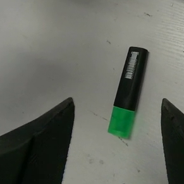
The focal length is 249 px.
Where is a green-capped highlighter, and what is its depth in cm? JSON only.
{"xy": [131, 86], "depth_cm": 28.3}
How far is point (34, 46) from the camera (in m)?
0.389
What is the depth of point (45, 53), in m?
0.375
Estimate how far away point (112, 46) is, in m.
0.320
